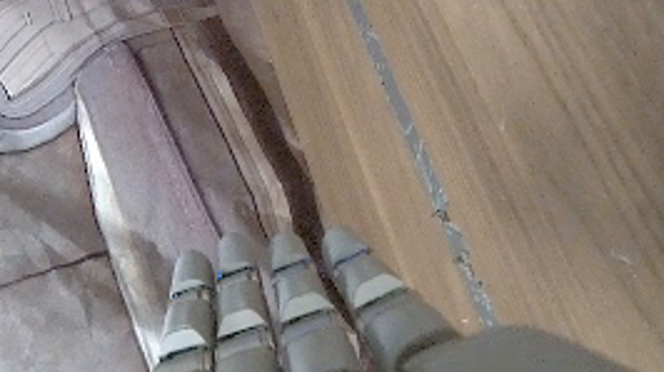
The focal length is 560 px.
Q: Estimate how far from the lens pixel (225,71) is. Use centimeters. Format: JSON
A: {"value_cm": 62}
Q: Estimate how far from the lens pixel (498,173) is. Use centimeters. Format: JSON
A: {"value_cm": 25}
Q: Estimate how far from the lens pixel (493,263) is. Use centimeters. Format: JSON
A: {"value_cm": 27}
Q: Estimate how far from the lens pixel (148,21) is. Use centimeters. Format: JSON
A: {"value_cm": 61}
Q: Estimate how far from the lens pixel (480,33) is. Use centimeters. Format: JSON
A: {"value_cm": 24}
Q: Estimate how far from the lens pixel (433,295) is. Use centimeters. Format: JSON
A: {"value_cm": 35}
